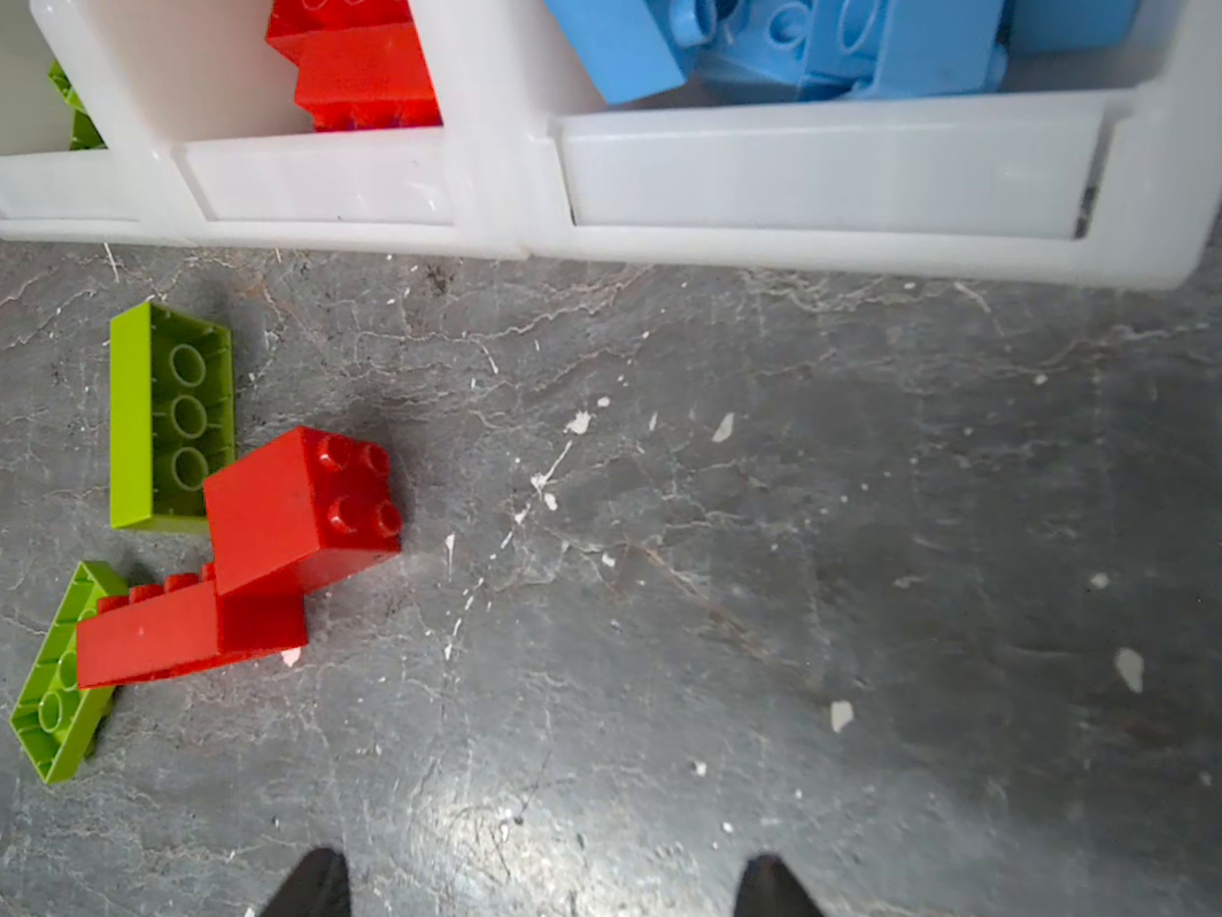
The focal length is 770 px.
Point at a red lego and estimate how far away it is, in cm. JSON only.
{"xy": [304, 519], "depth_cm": 19.3}
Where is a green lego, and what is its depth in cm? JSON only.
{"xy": [173, 438], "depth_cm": 23.9}
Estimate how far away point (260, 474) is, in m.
0.202
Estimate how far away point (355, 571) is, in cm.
22.3
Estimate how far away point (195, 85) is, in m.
0.216
